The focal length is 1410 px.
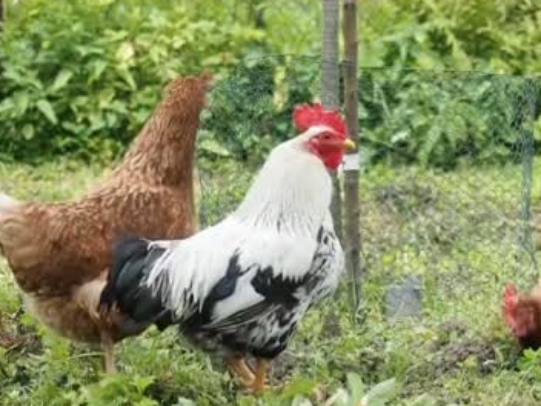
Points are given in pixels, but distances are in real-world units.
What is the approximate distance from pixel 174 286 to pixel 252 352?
0.37m

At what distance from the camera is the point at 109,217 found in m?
5.03

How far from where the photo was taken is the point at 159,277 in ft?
15.0

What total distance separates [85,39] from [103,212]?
15.6 feet

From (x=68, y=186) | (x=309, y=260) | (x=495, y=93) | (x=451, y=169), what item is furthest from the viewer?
(x=68, y=186)

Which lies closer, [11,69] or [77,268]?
[77,268]

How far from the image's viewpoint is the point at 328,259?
4639 mm

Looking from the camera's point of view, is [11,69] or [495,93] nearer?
[495,93]

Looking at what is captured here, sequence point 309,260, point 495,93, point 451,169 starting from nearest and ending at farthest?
point 309,260
point 495,93
point 451,169

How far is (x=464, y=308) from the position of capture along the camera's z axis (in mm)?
5836

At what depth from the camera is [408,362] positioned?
5.10m

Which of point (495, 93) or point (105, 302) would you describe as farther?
point (495, 93)

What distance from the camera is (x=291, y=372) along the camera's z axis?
5145 mm

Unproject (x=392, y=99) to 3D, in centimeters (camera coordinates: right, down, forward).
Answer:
(65, -56, 753)

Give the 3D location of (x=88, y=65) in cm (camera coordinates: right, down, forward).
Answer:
(-121, -91, 944)

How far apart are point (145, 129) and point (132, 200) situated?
1.13 ft

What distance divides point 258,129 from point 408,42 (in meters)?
3.74

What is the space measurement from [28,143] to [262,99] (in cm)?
385

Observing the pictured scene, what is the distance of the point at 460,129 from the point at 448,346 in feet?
4.78

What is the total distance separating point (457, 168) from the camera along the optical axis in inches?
266

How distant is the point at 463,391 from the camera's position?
4758 millimetres

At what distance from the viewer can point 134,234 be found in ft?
16.4

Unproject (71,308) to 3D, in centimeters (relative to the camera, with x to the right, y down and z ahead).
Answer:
(-69, 37, 493)
